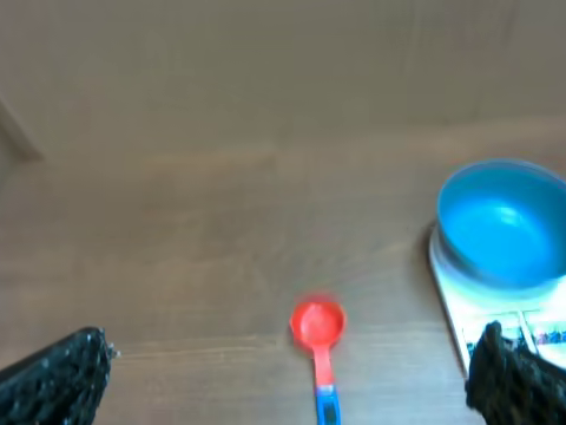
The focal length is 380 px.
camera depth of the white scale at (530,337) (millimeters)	421
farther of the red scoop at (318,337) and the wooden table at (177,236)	wooden table
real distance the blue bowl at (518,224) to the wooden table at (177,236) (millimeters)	478
